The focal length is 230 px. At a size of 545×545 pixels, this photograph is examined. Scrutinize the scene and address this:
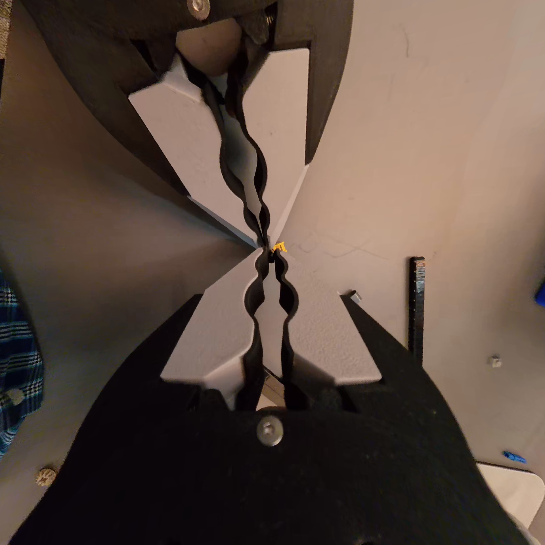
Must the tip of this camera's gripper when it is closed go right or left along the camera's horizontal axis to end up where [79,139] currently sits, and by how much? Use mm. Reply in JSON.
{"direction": "left", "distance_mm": 121}

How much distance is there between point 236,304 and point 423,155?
0.596ft

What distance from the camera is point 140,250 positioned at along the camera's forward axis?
0.158 metres

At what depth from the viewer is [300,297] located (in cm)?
9.3

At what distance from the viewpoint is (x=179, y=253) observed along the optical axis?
0.529ft

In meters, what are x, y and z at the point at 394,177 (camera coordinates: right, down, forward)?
(0.092, -0.072, 0.172)

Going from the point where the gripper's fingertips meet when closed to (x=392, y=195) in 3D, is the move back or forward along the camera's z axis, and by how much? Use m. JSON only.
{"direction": "forward", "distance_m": 0.021}

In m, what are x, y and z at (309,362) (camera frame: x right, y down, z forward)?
(0.011, 0.027, 0.068)

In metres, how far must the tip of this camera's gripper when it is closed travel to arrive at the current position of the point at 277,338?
0.073

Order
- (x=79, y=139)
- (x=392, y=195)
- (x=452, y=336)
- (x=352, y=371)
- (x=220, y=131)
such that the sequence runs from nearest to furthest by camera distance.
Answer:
(x=352, y=371) → (x=220, y=131) → (x=79, y=139) → (x=392, y=195) → (x=452, y=336)

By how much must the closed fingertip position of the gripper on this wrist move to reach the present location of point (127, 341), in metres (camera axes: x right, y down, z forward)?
(-0.106, 0.065, 0.014)

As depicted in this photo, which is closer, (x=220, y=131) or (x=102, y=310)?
(x=220, y=131)

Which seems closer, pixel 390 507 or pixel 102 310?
pixel 390 507

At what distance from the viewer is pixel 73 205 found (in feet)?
0.486

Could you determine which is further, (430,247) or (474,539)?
(430,247)

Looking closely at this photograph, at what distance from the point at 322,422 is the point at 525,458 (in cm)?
34.4

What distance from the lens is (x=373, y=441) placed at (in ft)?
0.157

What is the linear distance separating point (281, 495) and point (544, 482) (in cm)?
39.5

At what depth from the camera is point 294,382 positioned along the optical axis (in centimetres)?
7.7

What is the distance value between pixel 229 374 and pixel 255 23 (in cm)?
10.5

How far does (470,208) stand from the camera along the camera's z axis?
0.600 ft

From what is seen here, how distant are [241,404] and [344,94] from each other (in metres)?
0.242

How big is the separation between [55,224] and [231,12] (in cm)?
16.0

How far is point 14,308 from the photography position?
139mm

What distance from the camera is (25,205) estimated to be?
0.144 meters

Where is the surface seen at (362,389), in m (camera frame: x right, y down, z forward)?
(0.024, 0.032, 0.062)

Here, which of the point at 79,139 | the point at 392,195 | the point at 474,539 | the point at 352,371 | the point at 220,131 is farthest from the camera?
the point at 392,195
